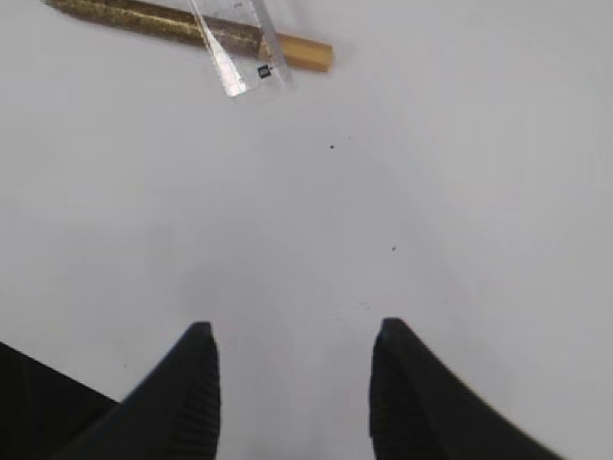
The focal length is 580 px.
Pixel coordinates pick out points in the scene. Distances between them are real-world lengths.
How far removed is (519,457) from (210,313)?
0.757ft

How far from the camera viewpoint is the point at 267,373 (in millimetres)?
296

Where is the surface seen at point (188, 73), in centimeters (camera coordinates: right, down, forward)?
(-5.6, -7.3, 27.1)

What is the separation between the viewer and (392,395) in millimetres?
101

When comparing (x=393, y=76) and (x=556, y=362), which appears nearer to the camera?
(x=393, y=76)

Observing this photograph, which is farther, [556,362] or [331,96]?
[556,362]

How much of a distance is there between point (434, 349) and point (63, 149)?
207 mm

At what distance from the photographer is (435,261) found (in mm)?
289

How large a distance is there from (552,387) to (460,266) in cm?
7.9

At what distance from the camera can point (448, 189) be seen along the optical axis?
283 mm

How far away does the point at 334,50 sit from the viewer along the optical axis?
0.27m

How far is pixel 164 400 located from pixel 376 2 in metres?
0.23

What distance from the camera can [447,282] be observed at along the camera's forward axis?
0.29m

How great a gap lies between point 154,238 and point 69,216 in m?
0.04

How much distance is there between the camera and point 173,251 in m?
0.28

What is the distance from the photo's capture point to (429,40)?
0.890 feet

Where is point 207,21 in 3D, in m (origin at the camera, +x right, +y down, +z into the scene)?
(-0.045, -0.093, 0.258)

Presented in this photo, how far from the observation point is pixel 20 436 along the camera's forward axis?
29.7 centimetres

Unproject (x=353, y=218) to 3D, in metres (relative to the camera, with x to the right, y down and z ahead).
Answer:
(0.023, -0.006, 0.284)

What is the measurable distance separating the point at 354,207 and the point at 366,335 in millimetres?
65
